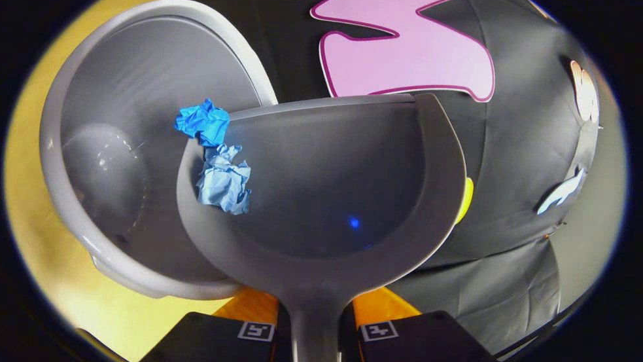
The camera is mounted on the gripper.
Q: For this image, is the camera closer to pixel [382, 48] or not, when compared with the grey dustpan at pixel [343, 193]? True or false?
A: false
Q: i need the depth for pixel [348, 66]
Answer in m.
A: 0.29 m
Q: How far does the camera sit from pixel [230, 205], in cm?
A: 15 cm
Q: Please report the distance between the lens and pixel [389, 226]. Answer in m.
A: 0.14 m
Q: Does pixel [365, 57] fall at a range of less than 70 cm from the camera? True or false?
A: true
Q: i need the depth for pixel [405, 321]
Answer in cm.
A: 6 cm
